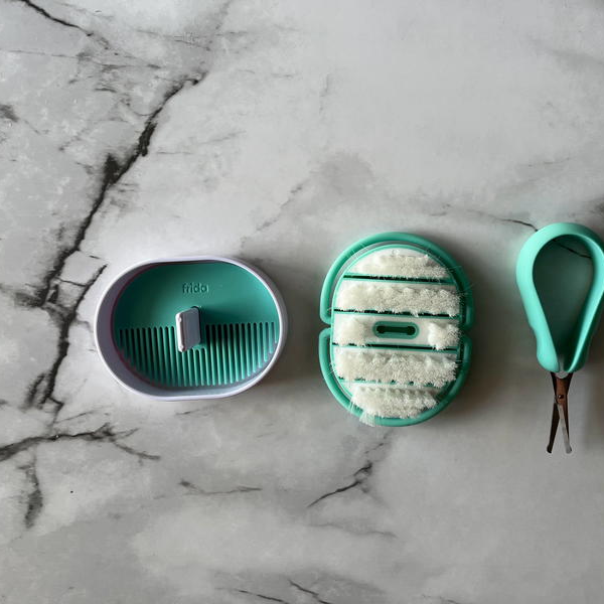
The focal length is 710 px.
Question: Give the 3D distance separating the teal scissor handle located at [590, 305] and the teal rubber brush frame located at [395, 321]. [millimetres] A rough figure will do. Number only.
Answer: 83

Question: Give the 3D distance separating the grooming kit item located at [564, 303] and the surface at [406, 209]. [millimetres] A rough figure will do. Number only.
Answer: 80

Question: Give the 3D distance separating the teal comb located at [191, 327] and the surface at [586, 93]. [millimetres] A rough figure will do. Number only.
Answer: 193

